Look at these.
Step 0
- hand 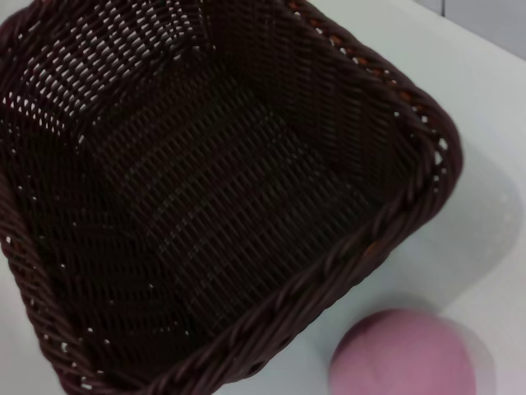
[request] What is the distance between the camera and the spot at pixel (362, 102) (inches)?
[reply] About 10.2 in.
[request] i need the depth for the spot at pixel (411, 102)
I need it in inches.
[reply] About 9.1 in.
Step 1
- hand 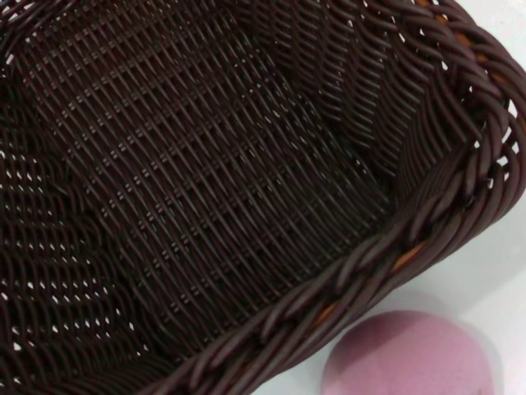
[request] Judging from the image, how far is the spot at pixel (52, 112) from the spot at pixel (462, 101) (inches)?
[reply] About 8.9 in.
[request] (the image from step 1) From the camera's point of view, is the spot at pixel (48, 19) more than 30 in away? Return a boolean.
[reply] False
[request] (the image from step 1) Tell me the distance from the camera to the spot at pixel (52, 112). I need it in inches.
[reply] About 11.4 in.
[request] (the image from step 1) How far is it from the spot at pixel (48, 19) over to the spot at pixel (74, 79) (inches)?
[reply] About 1.7 in.
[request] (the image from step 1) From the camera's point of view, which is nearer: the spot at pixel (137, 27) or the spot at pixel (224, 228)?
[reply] The spot at pixel (224, 228).
